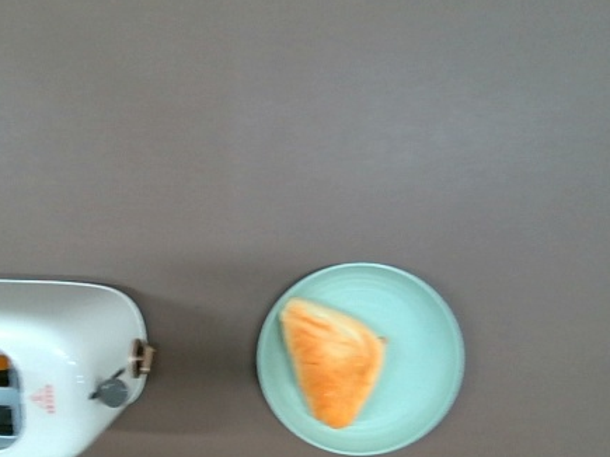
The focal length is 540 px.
Give me the range from the camera to the green plate. Report lengths in cm. -> 52.9
How broad is the green plate? Report lengths in cm. -> 20.3
